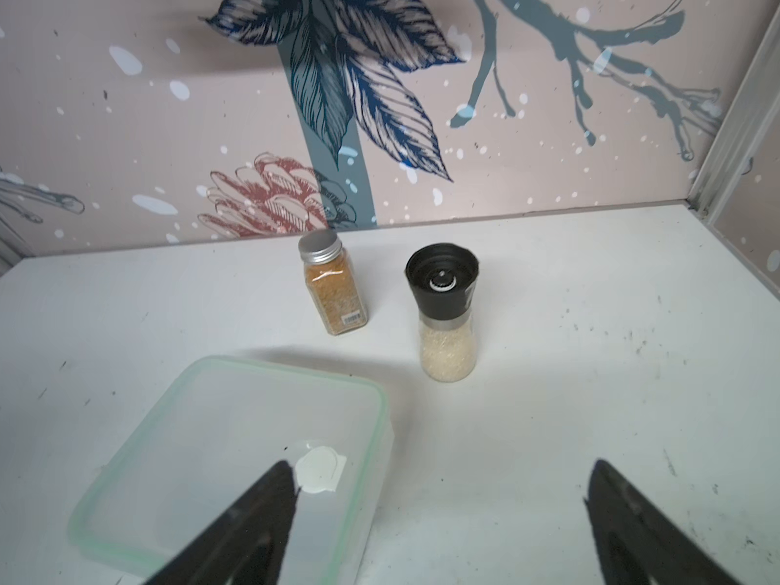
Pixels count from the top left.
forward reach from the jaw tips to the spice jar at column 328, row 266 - 10.5 in
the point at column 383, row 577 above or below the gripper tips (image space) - below
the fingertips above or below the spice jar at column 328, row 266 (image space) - below
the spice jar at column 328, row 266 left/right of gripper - left
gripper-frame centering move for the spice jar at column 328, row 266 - left by 4.8 in, then down by 2.0 in
